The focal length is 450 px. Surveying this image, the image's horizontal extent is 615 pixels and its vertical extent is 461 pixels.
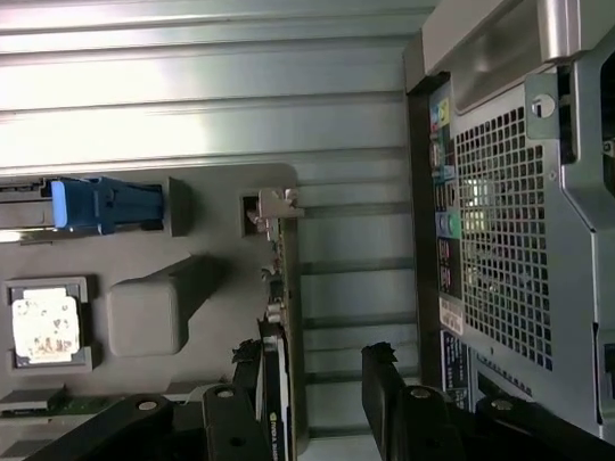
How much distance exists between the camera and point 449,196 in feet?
0.913

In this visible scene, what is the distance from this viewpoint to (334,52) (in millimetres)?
311

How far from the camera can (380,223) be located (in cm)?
31.9

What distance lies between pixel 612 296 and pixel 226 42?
0.268 meters

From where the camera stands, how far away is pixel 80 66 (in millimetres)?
304

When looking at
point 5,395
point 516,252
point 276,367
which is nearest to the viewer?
point 516,252

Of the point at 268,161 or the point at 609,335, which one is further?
the point at 268,161

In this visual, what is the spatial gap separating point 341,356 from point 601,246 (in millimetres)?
203

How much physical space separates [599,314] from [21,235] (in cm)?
20.5

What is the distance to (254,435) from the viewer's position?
0.279 ft

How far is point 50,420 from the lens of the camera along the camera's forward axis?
281 millimetres

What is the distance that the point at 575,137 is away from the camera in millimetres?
170

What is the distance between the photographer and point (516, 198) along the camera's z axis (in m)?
0.203

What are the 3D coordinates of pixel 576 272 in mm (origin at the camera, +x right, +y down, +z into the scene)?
(97, 15, 164)

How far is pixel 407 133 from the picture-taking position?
1.000 ft

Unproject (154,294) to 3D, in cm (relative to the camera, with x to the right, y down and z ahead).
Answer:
(-5.9, 2.4, 16.9)

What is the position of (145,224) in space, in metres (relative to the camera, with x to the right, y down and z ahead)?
(-0.092, -0.003, 0.250)

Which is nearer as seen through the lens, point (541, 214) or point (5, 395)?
point (541, 214)

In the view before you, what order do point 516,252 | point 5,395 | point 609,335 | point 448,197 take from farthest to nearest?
point 5,395 → point 448,197 → point 516,252 → point 609,335

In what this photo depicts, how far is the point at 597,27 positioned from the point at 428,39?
4.34 inches

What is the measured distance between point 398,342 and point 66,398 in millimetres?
234

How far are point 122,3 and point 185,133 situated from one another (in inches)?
3.96

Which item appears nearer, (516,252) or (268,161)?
(516,252)
